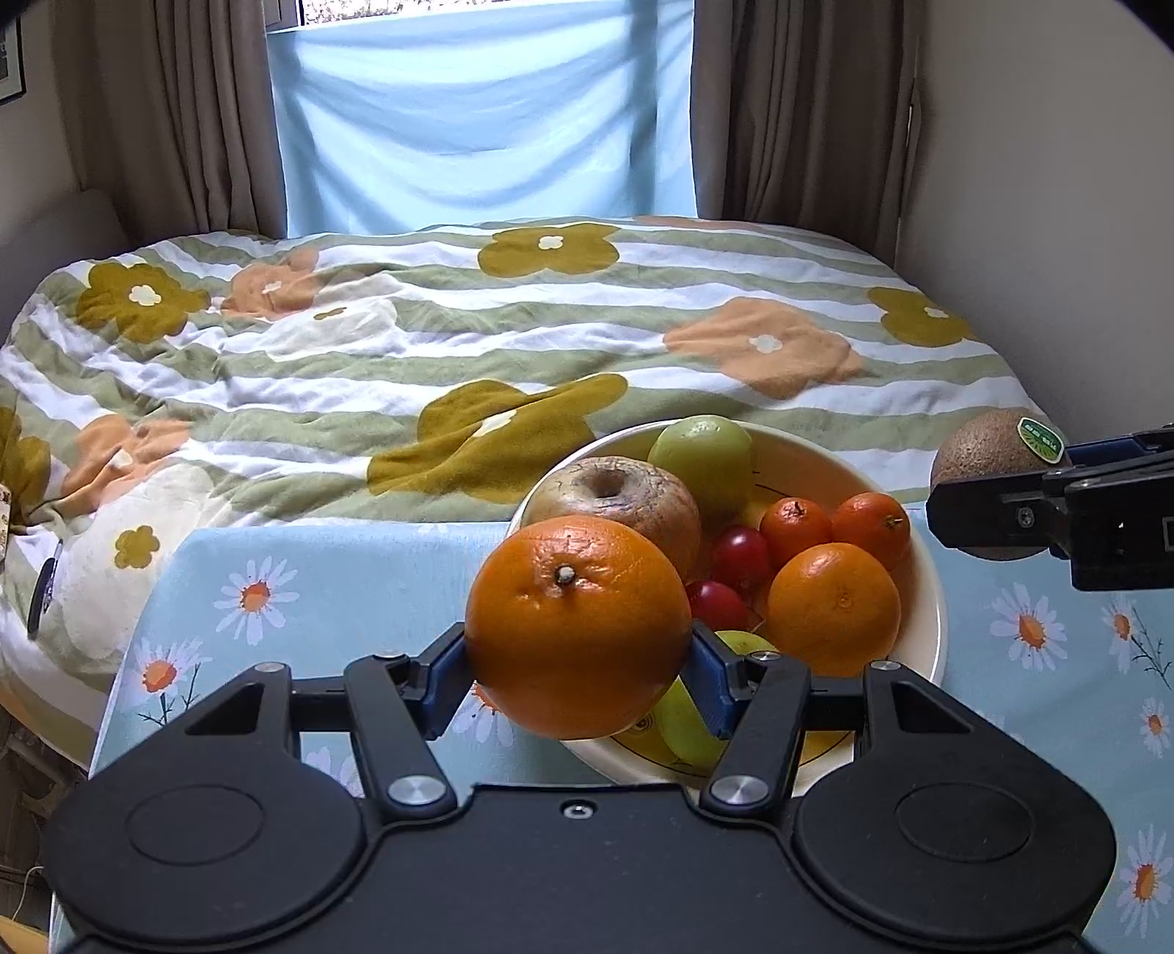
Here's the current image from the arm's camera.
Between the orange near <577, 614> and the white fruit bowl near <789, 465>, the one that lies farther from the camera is the white fruit bowl.
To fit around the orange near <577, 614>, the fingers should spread 5 cm.
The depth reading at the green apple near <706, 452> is 25 cm.
